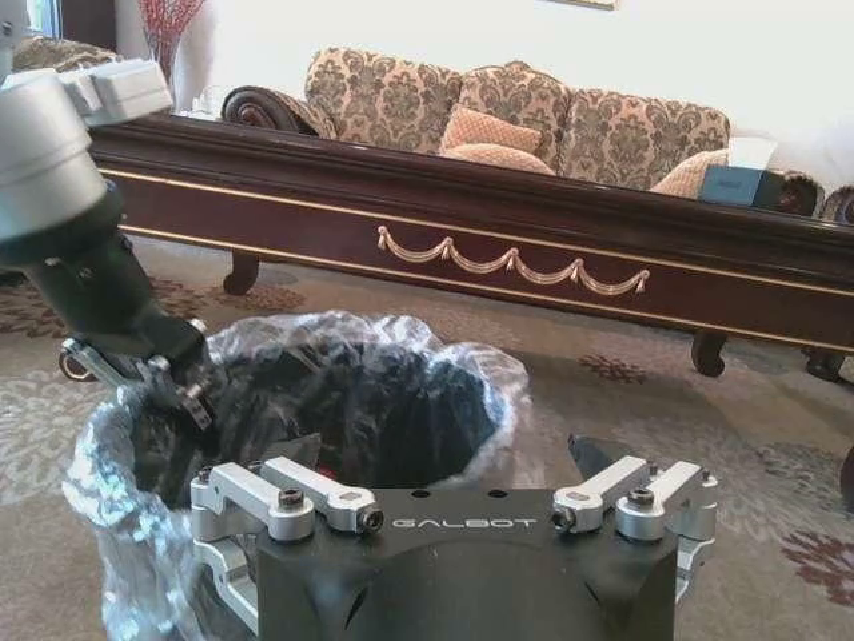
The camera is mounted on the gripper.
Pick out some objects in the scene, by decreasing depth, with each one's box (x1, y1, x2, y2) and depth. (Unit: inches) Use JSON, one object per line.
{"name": "beige cushion", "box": [306, 48, 460, 154], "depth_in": 99.8}
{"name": "beige cushion", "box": [459, 61, 571, 171], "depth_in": 99.2}
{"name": "floral patterned sofa", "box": [223, 48, 730, 190], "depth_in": 97.7}
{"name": "beige cushion", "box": [559, 89, 730, 190], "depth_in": 97.6}
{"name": "beige cushion", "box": [439, 105, 542, 154], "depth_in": 97.3}
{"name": "beige cushion", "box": [650, 148, 729, 199], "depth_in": 86.4}
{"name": "beige cushion", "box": [442, 143, 555, 175], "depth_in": 80.5}
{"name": "blue tissue box", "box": [699, 166, 785, 208], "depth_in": 43.7}

